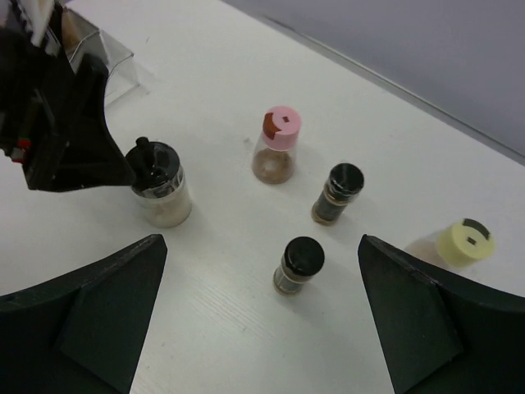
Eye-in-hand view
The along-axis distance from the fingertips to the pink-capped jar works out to 23.5 centimeters.
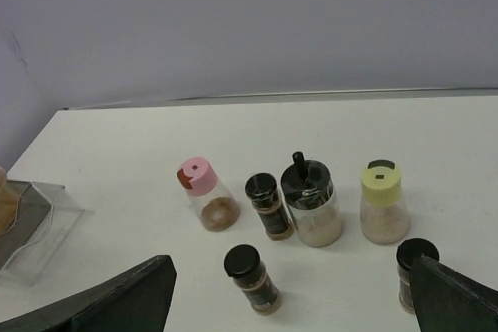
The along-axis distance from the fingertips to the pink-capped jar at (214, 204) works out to 28.9 centimeters.
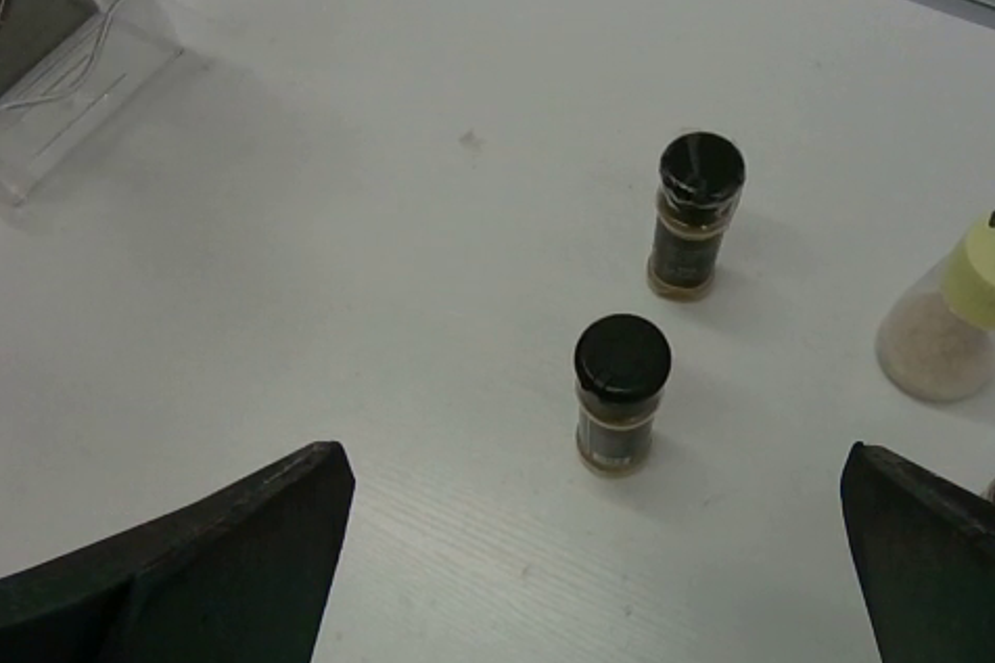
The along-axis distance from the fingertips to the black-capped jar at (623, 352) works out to 14.0 centimeters.
